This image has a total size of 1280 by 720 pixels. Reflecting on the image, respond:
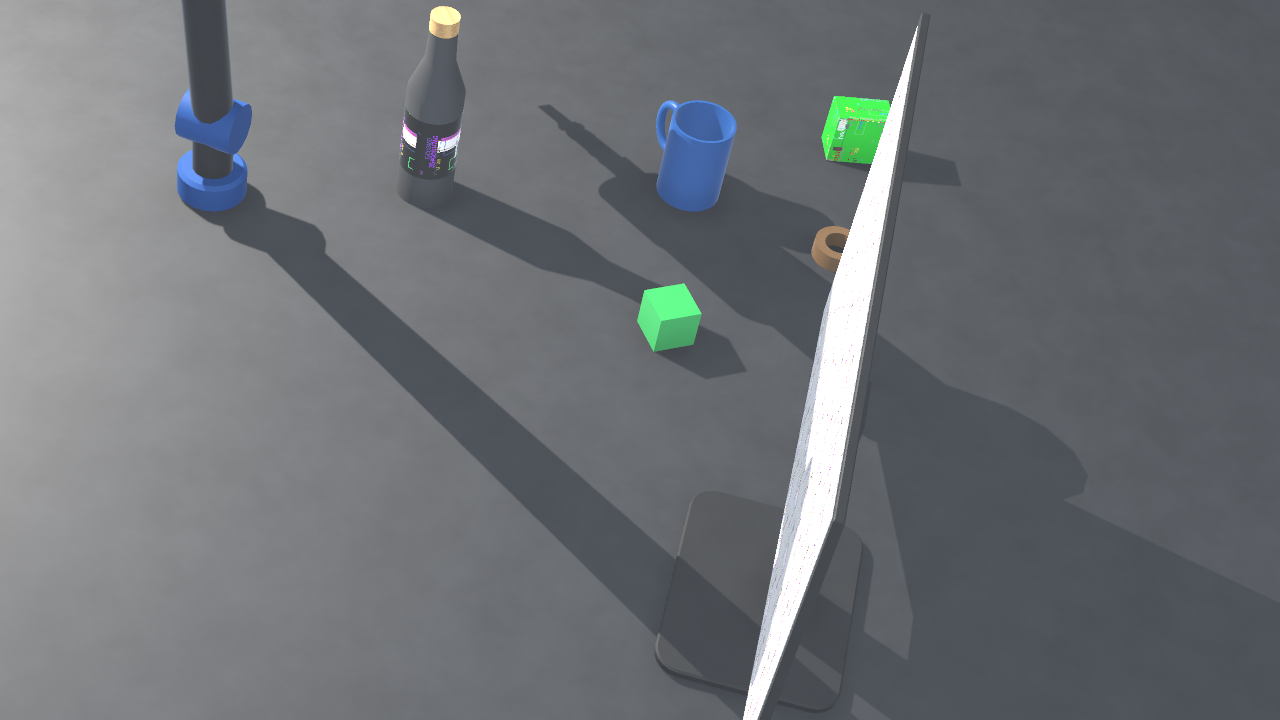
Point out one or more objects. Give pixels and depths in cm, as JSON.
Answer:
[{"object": "monitor", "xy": [817, 498], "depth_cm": 149.9}, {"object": "box", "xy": [854, 129], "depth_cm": 230.3}]

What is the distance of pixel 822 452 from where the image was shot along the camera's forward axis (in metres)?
1.564

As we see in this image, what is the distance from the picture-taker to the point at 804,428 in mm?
1834

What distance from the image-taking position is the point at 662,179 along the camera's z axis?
7.310 feet

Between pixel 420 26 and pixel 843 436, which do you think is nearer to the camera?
pixel 843 436

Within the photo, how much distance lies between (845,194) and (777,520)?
510 mm

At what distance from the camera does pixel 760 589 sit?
6.135ft

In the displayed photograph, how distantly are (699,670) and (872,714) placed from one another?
0.159 metres

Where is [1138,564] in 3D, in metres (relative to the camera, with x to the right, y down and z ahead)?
(0.486, 0.199, 1.984)

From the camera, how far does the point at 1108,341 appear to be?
2.201 m

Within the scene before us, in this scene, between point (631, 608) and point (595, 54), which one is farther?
point (595, 54)

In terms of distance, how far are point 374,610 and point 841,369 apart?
48.8 cm

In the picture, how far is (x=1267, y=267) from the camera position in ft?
7.662

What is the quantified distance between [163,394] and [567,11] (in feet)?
2.561

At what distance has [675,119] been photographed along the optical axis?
2204 millimetres

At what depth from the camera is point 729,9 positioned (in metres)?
2.506

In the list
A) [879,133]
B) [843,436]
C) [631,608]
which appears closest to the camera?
[843,436]

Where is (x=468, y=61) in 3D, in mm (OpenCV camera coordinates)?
(-198, -344, 2349)
